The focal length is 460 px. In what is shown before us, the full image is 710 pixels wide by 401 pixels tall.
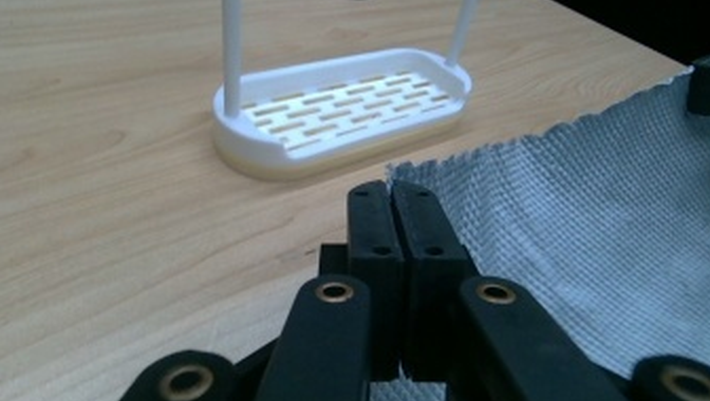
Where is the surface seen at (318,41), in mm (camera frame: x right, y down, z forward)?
(-29, -125, 357)

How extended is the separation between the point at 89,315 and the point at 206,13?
27.3 cm

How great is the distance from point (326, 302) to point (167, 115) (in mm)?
223

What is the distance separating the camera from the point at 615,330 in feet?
0.635

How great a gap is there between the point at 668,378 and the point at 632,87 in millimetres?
423

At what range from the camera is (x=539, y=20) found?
49.1 centimetres

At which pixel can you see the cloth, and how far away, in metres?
[601,247], 0.209 metres

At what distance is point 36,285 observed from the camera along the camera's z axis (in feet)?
0.551

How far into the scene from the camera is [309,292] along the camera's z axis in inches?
2.75

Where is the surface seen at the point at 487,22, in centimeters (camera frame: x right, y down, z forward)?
(13.1, -17.7, 45.4)

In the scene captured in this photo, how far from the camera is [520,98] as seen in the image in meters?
0.349

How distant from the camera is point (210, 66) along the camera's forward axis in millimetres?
303

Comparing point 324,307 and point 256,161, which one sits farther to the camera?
point 256,161

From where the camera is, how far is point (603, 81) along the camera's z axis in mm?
403

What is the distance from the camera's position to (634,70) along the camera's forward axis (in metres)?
0.435

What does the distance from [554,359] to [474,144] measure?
246mm

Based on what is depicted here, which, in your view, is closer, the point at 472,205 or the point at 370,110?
the point at 472,205

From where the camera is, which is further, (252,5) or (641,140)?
(252,5)
